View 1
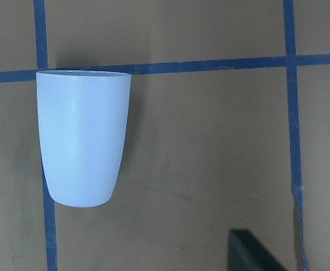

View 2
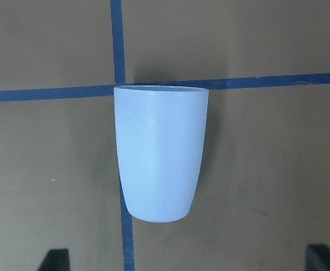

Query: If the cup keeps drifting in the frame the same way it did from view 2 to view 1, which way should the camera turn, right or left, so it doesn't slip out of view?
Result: left
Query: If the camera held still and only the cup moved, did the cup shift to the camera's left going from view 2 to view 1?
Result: yes
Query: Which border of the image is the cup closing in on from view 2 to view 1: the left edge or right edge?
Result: left edge
